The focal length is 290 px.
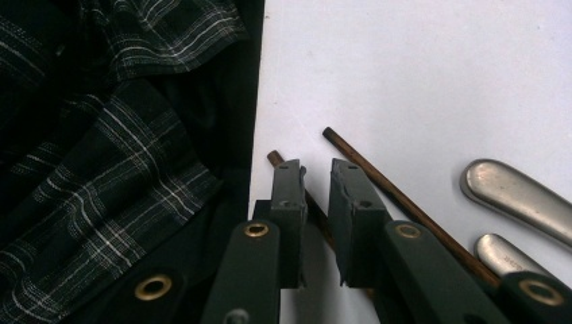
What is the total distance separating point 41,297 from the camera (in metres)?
0.165

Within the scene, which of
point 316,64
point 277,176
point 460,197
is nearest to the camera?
point 277,176

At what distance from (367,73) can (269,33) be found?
0.162ft

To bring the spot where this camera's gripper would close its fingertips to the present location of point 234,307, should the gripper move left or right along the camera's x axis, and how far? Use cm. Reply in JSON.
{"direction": "left", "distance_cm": 1.7}

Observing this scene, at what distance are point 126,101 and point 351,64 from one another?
0.144m

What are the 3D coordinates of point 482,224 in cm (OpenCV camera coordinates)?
(7.0, 2.2, 10.4)

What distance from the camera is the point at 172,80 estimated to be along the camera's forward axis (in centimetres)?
21.2

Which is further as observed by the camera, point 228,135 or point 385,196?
point 228,135

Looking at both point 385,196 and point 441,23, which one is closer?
point 385,196

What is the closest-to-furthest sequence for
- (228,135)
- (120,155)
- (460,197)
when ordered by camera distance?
(460,197)
(120,155)
(228,135)

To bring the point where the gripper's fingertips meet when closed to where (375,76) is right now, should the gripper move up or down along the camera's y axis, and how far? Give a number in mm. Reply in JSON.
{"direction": "up", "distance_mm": 44}

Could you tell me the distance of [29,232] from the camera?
171 mm

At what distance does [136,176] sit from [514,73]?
0.696ft

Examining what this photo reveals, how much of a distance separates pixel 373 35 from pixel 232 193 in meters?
0.146

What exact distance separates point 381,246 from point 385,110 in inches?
2.87

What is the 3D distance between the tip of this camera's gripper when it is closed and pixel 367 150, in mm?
26

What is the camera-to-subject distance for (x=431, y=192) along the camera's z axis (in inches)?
4.28

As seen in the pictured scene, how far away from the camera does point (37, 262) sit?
169 millimetres

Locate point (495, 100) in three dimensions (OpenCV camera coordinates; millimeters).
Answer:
(88, -26, 122)

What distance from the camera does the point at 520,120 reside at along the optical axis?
11.9 cm

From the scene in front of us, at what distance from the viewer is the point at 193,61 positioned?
223mm

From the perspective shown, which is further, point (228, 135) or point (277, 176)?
point (228, 135)

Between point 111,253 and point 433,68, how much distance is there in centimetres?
20.6

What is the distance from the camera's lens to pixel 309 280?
0.307 ft

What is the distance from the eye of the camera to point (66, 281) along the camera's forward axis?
17.0 cm

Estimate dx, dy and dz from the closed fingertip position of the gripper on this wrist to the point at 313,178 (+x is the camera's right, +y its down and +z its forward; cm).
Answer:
(0.1, -0.1, -1.1)

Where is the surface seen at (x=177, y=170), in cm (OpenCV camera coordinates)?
(-8.0, 0.6, 21.7)
